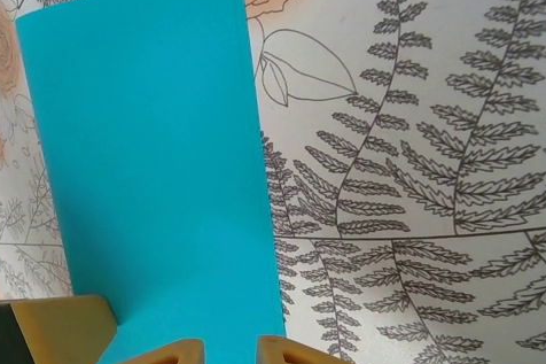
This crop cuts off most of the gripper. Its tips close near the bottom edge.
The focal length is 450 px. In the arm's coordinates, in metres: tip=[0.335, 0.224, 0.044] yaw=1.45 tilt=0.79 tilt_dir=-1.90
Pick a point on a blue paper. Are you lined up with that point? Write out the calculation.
Blue paper: pixel (139, 69)
Going straight down, the gripper lands at: (314, 304)
Error right in the image ~ -0.061 m
Error up in the image ~ 0.056 m
Image right, in the arm's axes = (cos(yaw), sin(yaw)) = (cos(1.45), sin(1.45)) = (0.121, 0.993)
Image up, in the arm's axes = (-sin(yaw), cos(yaw)) = (-0.993, 0.121)
Move = error right * image right + error up * image up = -0.061 * (0.121, 0.993) + 0.056 * (-0.993, 0.121) = (-0.063, -0.054) m
Goal = tip + move = (0.335, 0.224) + (-0.063, -0.054) = (0.272, 0.170) m
Distance to move = sqrt((-0.063)**2 + (-0.054)**2) = 0.083 m
Lined up (within 0.02 m)? 0.083 >= 0.02, so no
